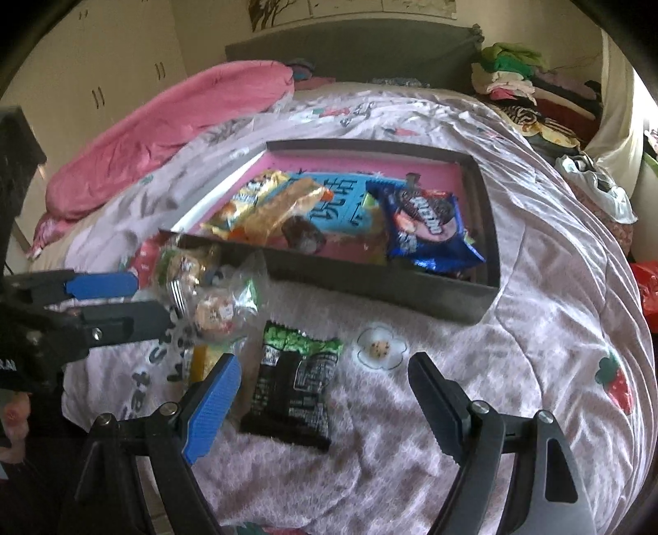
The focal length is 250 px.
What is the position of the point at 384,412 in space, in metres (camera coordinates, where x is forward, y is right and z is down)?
(0.122, 0.031, 0.067)

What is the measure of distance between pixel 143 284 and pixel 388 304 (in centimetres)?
22.6

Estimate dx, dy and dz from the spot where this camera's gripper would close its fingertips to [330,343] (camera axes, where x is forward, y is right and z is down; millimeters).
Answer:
(23, 1, -3)

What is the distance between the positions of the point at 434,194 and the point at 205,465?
22.6cm

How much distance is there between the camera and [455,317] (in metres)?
0.152

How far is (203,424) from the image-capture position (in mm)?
71

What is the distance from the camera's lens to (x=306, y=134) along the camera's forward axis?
0.419 m

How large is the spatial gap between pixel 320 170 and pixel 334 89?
1290 mm

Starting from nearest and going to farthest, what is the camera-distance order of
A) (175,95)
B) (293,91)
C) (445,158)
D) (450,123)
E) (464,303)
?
(464,303) < (445,158) < (450,123) < (175,95) < (293,91)

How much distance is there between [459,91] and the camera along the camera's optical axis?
47.46 inches

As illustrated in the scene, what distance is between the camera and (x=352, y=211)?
0.233 metres

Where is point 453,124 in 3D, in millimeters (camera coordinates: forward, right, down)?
(459, 307, -394)

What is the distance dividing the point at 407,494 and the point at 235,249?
19.5 centimetres

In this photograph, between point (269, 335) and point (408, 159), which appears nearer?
point (269, 335)

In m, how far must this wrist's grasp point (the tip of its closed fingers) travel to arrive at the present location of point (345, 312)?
0.046

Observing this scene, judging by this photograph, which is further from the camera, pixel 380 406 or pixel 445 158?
pixel 445 158

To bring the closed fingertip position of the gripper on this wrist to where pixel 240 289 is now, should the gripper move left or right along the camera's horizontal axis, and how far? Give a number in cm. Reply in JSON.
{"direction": "left", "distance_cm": 5.8}

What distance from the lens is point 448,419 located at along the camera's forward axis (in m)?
0.068

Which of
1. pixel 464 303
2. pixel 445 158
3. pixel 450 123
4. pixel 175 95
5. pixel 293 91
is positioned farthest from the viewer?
pixel 293 91

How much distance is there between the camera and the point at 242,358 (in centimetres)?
15.4

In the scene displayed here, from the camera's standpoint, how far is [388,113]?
0.501 metres

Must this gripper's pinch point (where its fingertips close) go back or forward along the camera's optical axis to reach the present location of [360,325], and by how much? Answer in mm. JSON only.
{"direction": "forward", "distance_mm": 32}

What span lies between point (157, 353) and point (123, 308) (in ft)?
0.325

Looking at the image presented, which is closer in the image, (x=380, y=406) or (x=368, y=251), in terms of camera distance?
(x=380, y=406)

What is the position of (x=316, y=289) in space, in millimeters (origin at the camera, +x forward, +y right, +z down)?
(182, -7, 1)

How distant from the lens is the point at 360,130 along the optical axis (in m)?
0.423

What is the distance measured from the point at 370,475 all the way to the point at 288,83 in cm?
119.8
